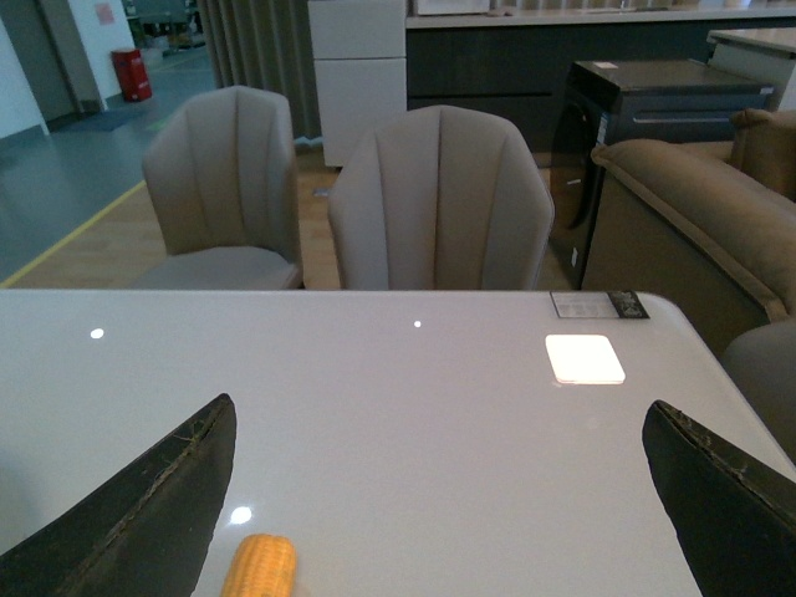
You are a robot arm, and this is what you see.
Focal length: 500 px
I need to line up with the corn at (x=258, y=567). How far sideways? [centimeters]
11.4 cm left
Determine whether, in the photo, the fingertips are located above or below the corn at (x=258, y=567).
above
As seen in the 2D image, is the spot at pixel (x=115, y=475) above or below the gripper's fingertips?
below
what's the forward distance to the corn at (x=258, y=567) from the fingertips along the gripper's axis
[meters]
about 0.145 m
